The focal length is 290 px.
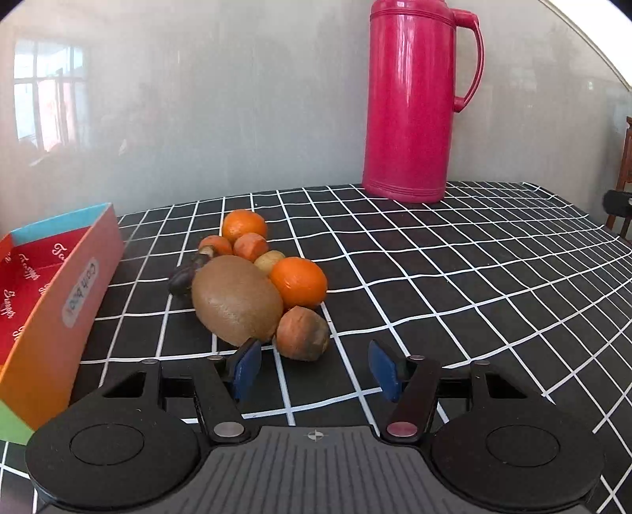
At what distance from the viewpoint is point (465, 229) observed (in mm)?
333

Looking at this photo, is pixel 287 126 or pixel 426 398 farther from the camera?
pixel 287 126

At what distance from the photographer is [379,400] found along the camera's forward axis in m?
0.147

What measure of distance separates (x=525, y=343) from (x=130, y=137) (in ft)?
1.783

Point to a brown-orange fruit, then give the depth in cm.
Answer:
[302, 334], 15.6 cm

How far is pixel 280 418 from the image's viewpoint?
0.458 feet

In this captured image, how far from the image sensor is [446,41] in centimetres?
28.1

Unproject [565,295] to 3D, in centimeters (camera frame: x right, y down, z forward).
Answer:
(25.5, 2.3, 21.9)

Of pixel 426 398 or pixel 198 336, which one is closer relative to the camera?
pixel 426 398

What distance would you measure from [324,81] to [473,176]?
36.9 cm

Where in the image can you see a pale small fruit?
(269,261)

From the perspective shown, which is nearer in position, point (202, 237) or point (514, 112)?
point (202, 237)

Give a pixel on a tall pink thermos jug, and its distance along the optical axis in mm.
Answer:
[411,103], 336 mm

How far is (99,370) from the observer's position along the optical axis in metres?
0.150

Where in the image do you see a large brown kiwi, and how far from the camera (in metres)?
(237,301), 0.157 metres

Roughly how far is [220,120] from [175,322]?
0.328 metres

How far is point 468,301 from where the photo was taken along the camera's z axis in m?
0.218

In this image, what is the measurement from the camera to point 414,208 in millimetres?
384

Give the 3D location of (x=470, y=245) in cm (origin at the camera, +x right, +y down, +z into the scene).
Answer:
(17.5, -3.1, 29.9)

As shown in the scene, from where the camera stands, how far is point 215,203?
39.3 cm
